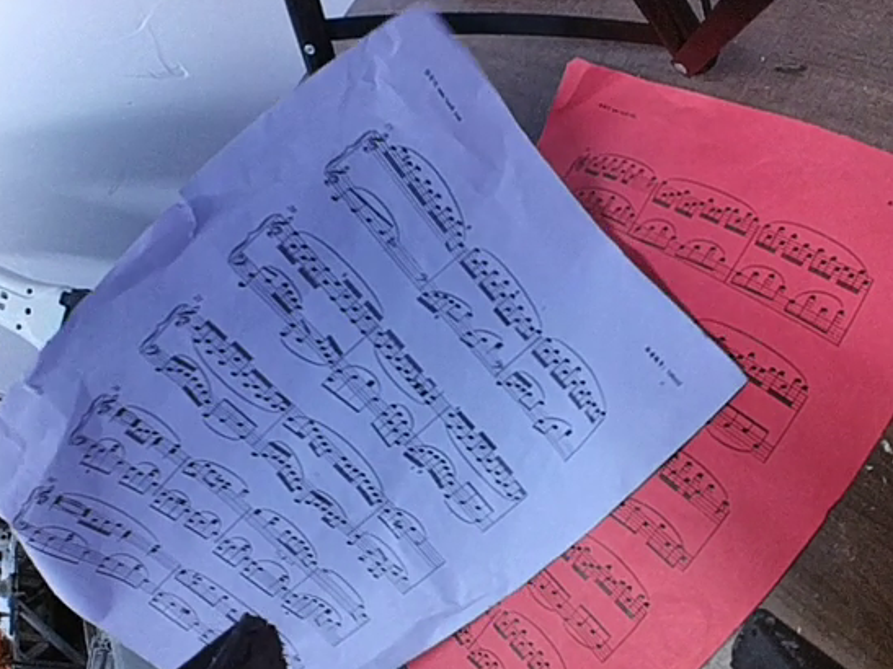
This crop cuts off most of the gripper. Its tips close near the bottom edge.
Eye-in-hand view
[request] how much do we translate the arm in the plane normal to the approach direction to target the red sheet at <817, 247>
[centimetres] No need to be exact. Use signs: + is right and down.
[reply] (11, -5)
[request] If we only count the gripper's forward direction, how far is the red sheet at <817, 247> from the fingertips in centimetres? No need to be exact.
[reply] 11
